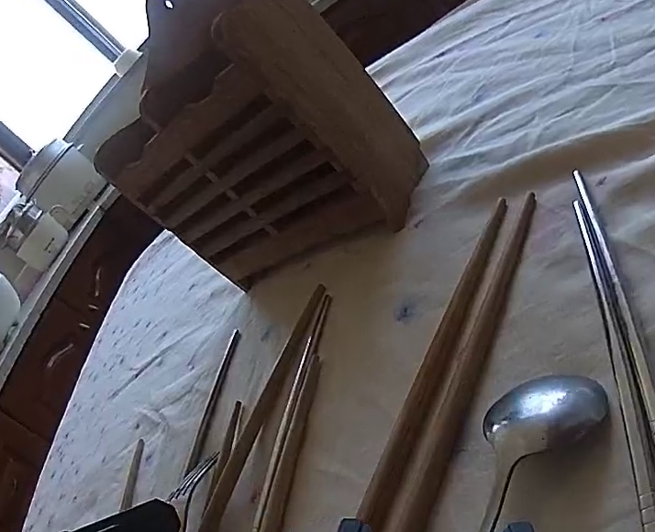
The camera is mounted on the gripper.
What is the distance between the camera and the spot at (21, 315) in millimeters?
1397 mm.

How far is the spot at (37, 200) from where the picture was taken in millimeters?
1832 mm.

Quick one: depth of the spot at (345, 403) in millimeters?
217 mm.

